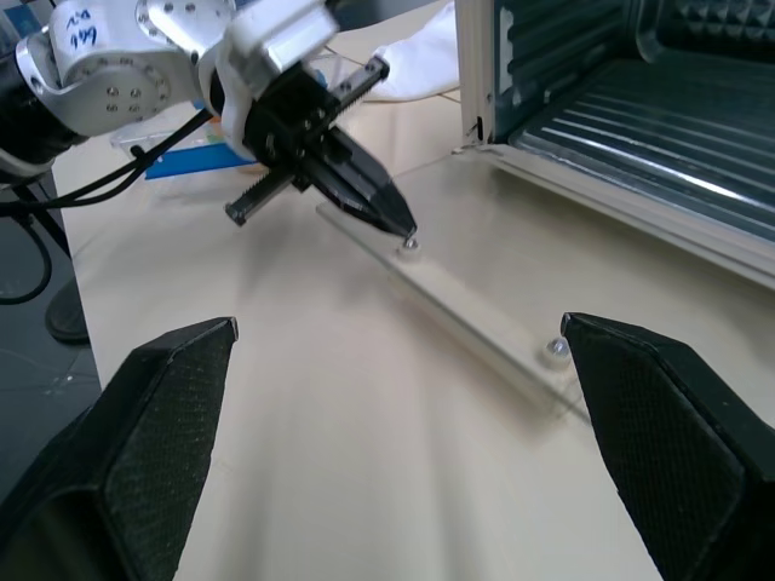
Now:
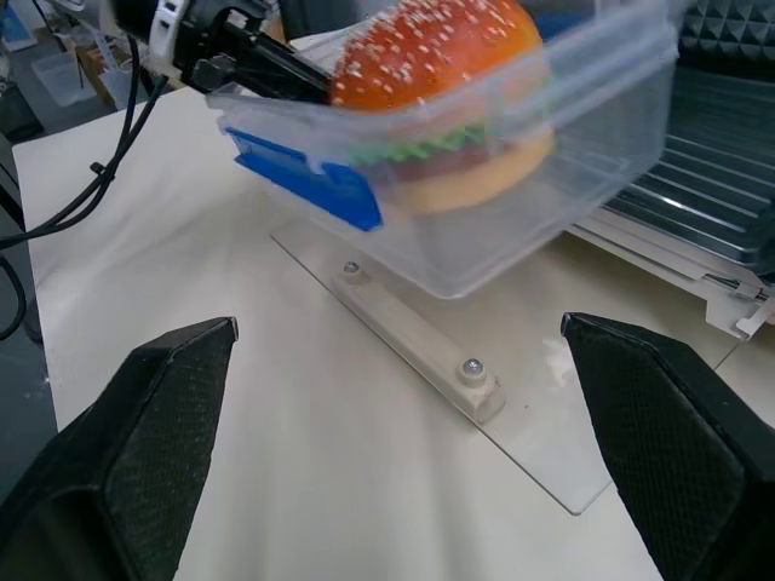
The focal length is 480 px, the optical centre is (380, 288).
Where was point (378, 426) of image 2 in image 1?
[449, 412]
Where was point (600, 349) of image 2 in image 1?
on the gripper
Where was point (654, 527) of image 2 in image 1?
on the gripper
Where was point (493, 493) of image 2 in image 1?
[583, 482]
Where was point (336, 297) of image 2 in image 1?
[388, 277]
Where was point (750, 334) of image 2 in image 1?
out of view
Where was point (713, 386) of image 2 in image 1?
on the gripper
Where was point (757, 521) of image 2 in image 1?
on the gripper
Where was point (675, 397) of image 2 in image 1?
on the gripper
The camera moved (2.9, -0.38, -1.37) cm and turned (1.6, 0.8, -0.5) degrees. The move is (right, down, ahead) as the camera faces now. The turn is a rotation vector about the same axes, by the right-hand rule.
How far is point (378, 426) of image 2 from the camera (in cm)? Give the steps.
Match in image 1: (449, 412)
Lens distortion: small
With the camera's turn undone = (449, 412) rotated by (-1.6, -0.8, 0.5) degrees = (442, 427)
Disparity in x = 442 − 378 = 64 px
Pixels from centre = 442 − 380 = 62 px
Depth = (focal length × move right − pixels from centre × move ahead) ÷ disparity = (480 × 2.9 − 62 × (-1.37)) ÷ 64 = (1392 − (-84.94)) ÷ 64 = 1476.94 ÷ 64 = 23.1 cm
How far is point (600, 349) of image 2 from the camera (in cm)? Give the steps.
Match in image 1: it moves with the camera, so can't triangulate
Depth by eye ≈ 8.8 cm
